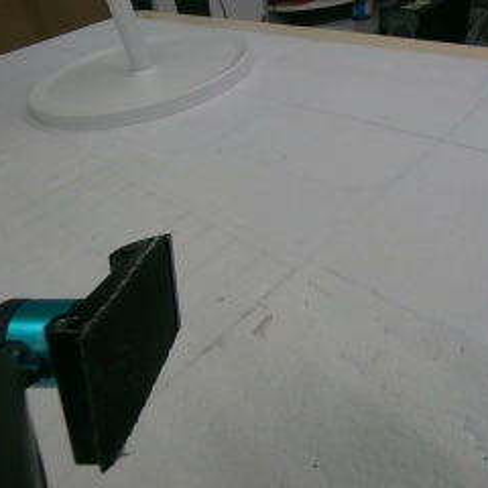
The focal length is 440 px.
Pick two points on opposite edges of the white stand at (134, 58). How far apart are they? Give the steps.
Physical span: about 19.6 cm
Edge pixels: (45, 77), (238, 38)
Apparent span = sqrt((238 - 45)^2 + (77 - 38)^2) = 197 px
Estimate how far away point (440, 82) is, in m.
0.327
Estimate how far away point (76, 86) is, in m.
0.405
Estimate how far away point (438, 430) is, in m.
0.134
